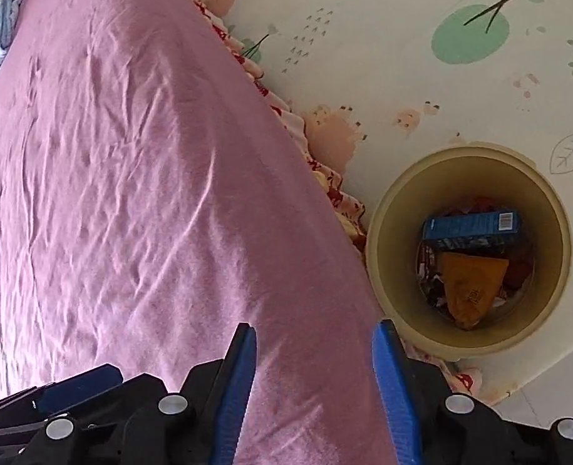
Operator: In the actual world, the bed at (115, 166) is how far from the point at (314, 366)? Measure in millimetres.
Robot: 336 mm
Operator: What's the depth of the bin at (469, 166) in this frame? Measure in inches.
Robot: 20.2 in
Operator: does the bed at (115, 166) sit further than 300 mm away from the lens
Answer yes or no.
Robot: yes
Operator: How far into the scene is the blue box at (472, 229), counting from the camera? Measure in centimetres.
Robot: 58.3 cm
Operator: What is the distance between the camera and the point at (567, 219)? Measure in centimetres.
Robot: 38.9 cm
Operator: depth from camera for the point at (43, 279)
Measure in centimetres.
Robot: 50.5 cm
